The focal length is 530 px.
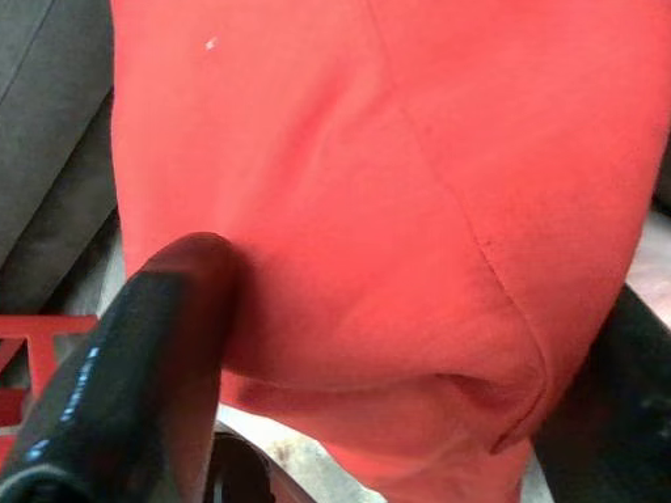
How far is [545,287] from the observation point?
63mm

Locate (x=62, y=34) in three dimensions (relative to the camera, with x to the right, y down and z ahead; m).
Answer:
(-0.348, -0.275, 0.664)

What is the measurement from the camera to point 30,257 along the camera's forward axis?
0.892 metres

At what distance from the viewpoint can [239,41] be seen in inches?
4.39

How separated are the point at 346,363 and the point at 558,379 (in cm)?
3.4

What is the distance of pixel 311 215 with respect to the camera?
8.5 centimetres

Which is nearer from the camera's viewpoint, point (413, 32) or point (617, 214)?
point (617, 214)

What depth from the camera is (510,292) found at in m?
0.070

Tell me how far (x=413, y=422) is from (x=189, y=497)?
0.125ft

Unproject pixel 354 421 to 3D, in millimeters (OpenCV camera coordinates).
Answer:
(3, 27, 86)

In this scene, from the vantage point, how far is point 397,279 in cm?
8.5

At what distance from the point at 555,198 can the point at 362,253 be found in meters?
0.030

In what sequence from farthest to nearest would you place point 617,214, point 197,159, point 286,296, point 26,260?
point 26,260, point 197,159, point 286,296, point 617,214

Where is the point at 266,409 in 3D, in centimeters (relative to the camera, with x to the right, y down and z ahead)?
(-1.2, 2.6, 8.7)

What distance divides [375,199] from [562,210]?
26 mm

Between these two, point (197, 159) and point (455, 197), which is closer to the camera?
point (455, 197)

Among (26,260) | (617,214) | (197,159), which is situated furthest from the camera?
(26,260)

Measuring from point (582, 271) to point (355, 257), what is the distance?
0.114 feet

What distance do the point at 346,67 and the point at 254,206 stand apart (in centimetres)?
2.9

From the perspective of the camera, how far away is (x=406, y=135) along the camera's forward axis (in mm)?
75

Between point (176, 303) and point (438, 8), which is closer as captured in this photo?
point (176, 303)

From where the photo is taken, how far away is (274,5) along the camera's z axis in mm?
106

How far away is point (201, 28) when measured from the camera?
0.121 m
